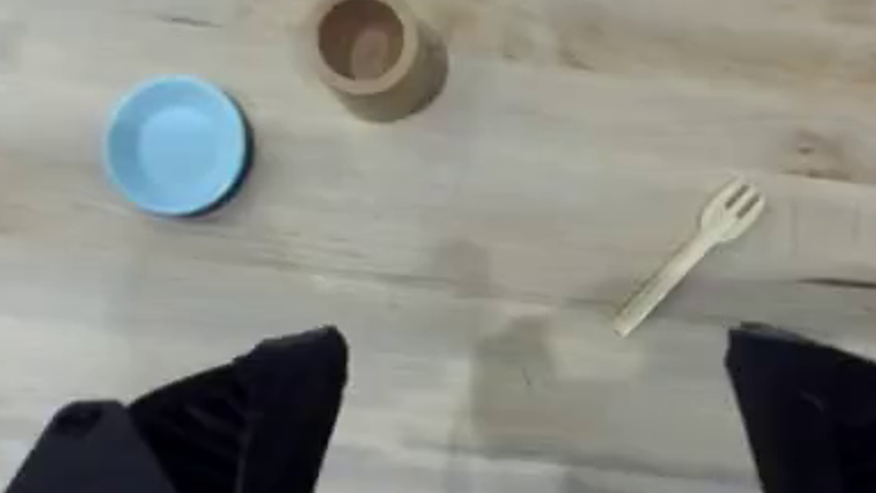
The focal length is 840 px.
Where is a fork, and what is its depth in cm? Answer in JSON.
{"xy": [693, 260], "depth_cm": 47.1}
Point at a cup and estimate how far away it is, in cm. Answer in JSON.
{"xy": [365, 47], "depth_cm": 45.2}
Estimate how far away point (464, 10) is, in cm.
48.1
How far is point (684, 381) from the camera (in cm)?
47.3
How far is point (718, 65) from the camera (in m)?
0.481
